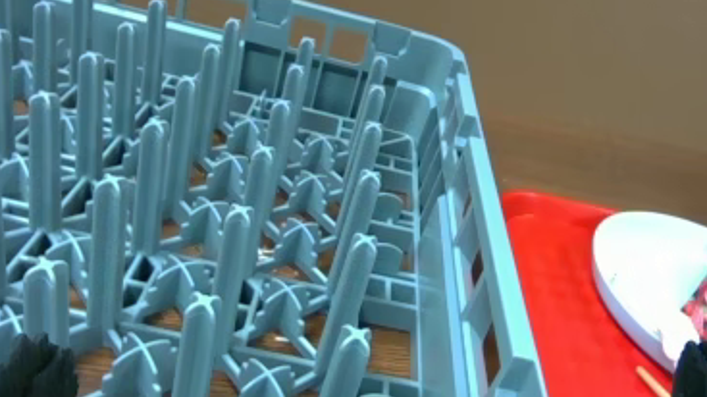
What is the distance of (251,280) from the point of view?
332mm

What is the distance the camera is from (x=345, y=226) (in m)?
0.31

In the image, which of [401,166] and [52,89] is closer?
[52,89]

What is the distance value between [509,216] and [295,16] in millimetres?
222

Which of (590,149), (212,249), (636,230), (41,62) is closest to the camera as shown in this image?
(212,249)

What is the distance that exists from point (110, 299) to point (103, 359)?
3.1 cm

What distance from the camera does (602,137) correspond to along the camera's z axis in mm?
657

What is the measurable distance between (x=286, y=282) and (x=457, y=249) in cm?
9.3

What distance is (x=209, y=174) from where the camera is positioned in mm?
426

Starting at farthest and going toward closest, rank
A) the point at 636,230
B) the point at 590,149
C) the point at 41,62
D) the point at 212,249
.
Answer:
the point at 590,149
the point at 636,230
the point at 41,62
the point at 212,249

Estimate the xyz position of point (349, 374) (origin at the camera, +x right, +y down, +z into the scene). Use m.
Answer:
(-0.001, 0.059, 0.216)

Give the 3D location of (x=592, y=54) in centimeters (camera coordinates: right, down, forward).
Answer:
(24.5, -14.7, 62.0)

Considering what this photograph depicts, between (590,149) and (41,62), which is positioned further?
(590,149)

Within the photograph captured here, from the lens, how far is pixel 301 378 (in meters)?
0.29

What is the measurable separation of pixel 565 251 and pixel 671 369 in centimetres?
11.2

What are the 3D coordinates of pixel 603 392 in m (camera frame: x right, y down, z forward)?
(0.139, 0.107, 0.347)

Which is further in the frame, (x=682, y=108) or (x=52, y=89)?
(x=682, y=108)

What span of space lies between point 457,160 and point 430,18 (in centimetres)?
28.2

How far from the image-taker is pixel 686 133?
26.67 inches

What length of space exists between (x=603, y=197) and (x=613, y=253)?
119 mm

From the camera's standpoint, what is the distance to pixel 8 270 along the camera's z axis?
0.30m

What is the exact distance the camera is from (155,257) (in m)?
0.33

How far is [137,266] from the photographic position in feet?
1.06
